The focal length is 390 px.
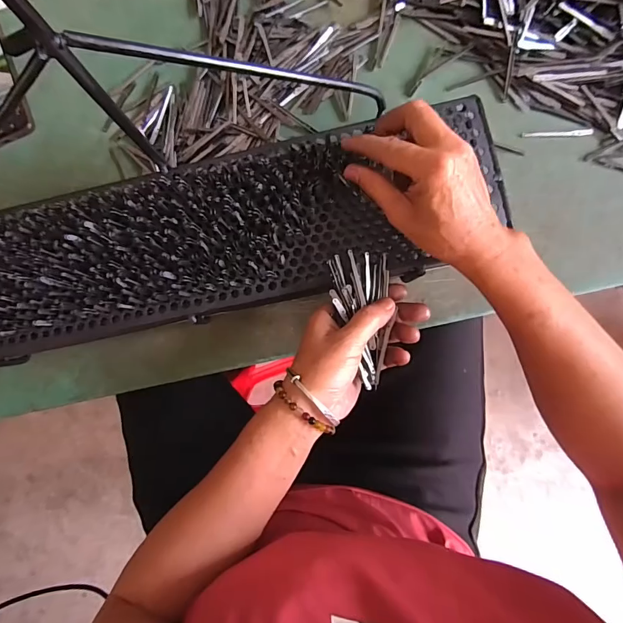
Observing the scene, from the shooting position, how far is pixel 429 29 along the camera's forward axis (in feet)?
1.41

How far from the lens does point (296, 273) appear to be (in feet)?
1.16

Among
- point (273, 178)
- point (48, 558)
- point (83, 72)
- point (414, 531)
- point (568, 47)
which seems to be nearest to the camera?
point (83, 72)

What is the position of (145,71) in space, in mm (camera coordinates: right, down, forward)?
(-196, -281, 433)

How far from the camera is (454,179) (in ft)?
0.88

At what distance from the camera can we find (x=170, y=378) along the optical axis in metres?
0.42

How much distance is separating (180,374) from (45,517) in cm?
100.4

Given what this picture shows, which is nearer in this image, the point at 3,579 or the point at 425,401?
the point at 425,401

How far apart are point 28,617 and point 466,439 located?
129.6 cm

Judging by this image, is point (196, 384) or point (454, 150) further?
point (196, 384)

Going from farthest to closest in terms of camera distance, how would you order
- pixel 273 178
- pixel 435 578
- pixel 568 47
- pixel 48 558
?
1. pixel 48 558
2. pixel 568 47
3. pixel 273 178
4. pixel 435 578

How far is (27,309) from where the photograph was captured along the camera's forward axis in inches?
13.29

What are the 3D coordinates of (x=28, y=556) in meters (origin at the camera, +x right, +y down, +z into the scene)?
(-0.820, 0.707, 1.053)

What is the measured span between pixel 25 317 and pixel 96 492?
0.94 m

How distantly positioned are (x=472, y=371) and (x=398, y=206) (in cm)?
27.1

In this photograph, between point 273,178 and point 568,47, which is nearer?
point 273,178

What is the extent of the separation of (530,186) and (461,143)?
19.0 cm

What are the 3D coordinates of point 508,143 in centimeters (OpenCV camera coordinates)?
(20.4, -17.7, 42.3)

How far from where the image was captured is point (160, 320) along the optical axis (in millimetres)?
353

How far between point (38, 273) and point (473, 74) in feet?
1.59

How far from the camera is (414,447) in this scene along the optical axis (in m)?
0.45

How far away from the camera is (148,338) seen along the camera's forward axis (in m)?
0.41

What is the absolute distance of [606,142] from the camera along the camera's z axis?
1.383 feet
